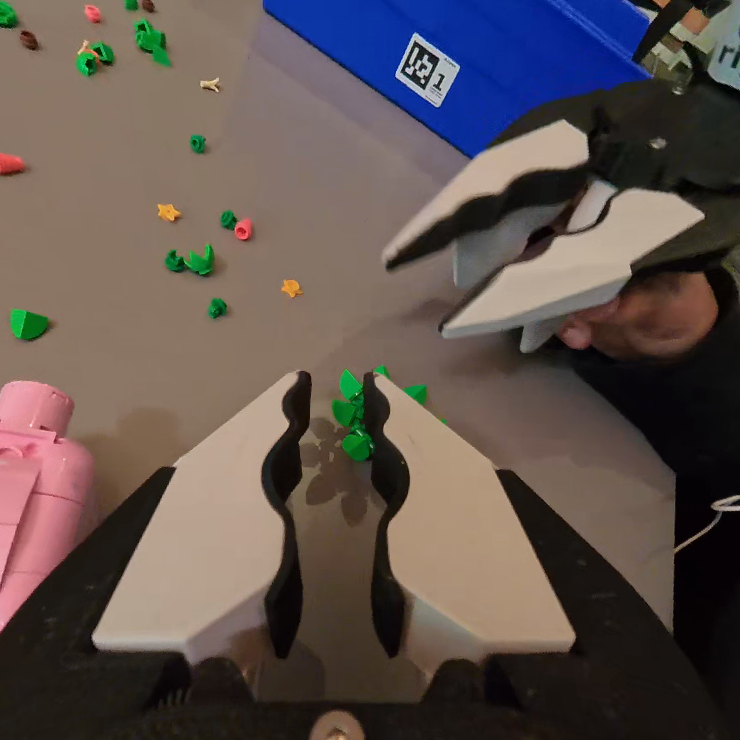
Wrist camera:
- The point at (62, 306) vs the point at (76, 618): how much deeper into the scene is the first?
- 112 mm
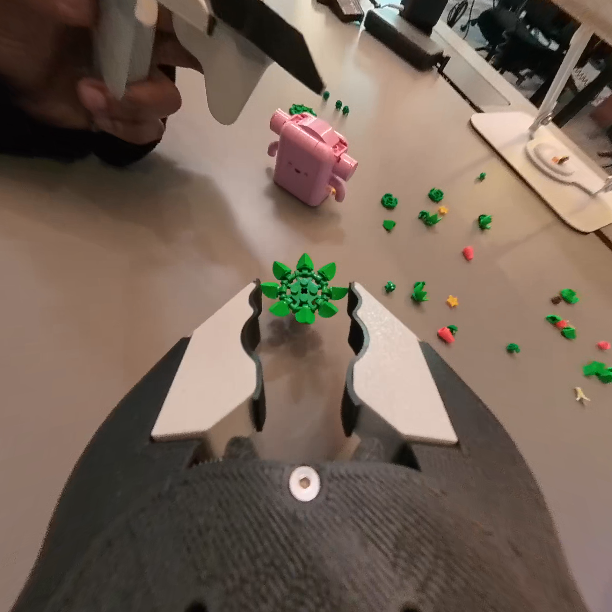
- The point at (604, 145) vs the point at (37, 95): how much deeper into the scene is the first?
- 2338 mm
